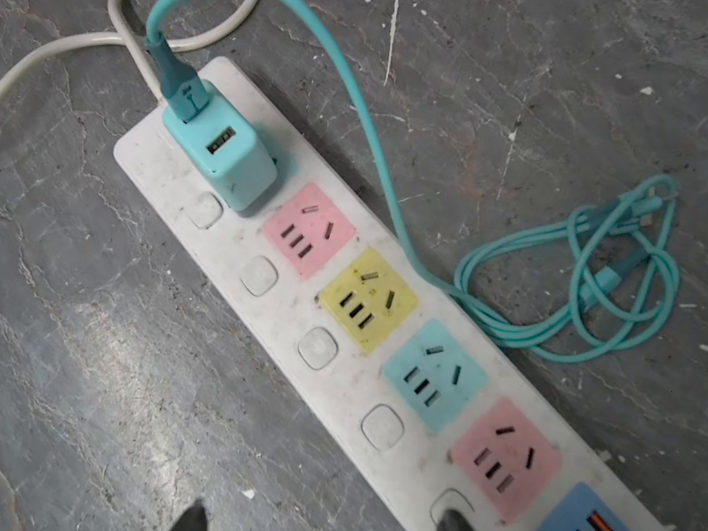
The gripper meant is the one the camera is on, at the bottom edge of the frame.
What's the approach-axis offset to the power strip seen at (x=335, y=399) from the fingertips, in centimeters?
9.4
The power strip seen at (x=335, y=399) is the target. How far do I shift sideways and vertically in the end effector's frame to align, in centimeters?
0.7 right / 5.2 down
